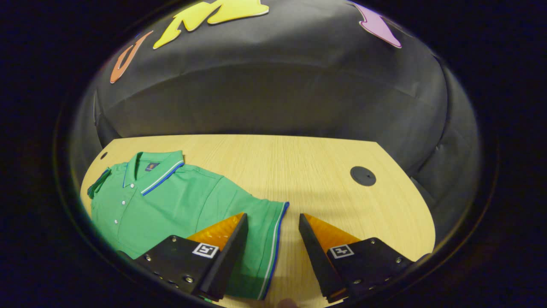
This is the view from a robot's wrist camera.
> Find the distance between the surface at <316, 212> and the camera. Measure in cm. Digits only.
15.3
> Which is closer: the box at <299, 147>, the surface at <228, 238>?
not visible
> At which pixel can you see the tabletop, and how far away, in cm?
<307, 171>, 21.9 centimeters
